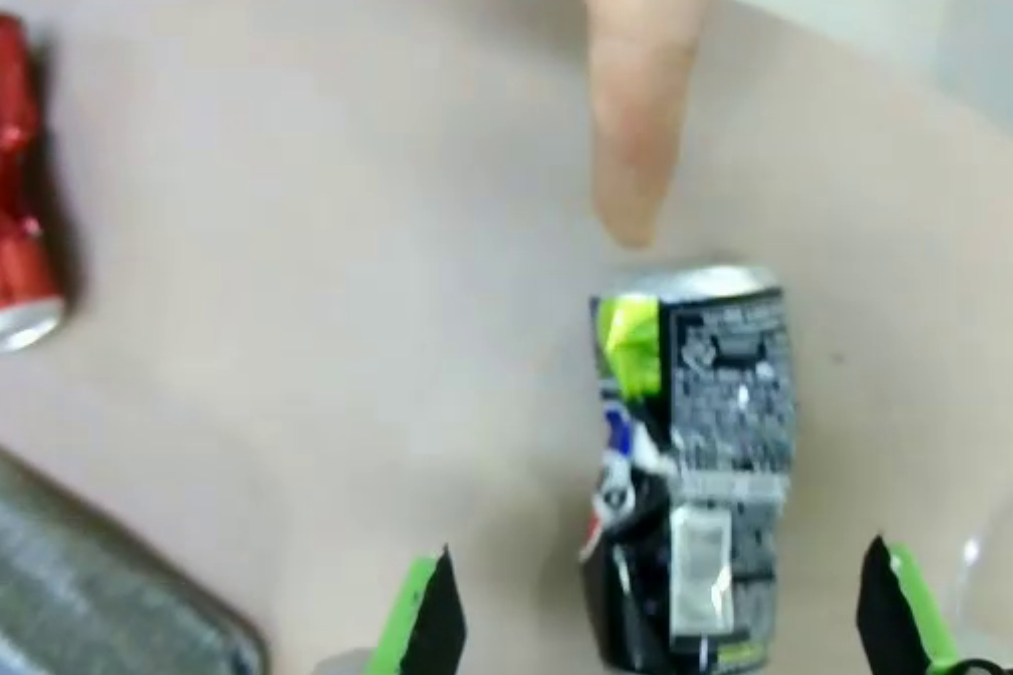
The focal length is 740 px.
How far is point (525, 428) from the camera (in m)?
0.23
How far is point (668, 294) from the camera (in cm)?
17.5
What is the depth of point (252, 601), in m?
0.23
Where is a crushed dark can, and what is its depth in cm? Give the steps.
Location: (688, 479)
Edges: (599, 474), (789, 481)
Size in the image = sqrt((789 - 599)^2 + (481 - 474)^2) = 190 px
True size: about 5.1 cm
Distance from the camera = focal length * true size / size in the image = 740 * 5.1 / 190 = 19.9 cm
